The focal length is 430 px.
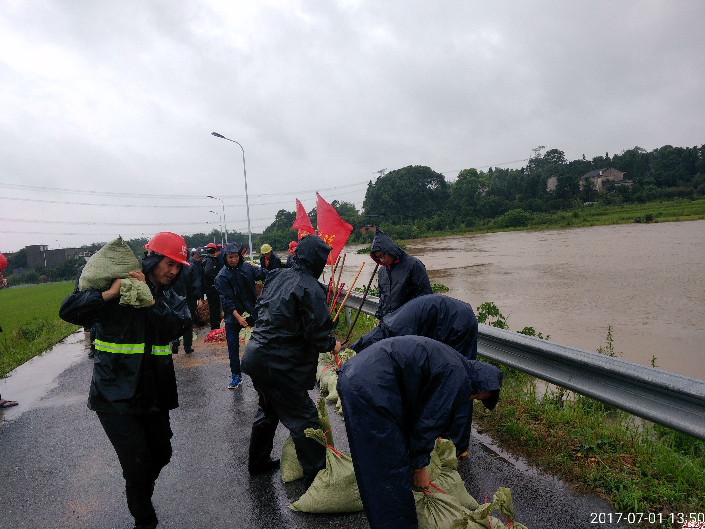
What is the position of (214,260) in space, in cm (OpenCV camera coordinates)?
(-263, -8, 815)

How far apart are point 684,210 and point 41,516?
45841 millimetres

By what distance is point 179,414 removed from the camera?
14.9ft

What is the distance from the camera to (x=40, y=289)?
35.1m

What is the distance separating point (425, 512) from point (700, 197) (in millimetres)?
53863

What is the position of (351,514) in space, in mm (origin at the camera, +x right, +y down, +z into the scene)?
(-5, 1548, 2656)

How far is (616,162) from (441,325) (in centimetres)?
8586

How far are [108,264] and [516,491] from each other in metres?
2.81

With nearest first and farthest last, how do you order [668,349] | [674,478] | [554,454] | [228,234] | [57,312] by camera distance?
[674,478] < [554,454] < [668,349] < [57,312] < [228,234]

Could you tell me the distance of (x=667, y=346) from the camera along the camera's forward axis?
624 cm

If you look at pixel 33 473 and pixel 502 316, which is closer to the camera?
pixel 33 473

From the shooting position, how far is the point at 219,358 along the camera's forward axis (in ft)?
22.7

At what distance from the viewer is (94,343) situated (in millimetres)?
2542

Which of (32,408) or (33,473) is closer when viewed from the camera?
(33,473)

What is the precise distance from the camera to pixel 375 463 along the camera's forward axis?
1968mm

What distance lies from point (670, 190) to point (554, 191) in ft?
41.0

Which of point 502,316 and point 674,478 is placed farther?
point 502,316

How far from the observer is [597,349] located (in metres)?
6.04

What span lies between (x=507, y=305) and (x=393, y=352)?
329 inches

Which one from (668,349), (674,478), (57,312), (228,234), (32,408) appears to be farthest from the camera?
(228,234)

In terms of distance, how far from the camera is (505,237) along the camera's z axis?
37443 millimetres

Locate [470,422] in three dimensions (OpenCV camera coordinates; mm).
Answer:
(842, 1127, 3061)

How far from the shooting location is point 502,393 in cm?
401
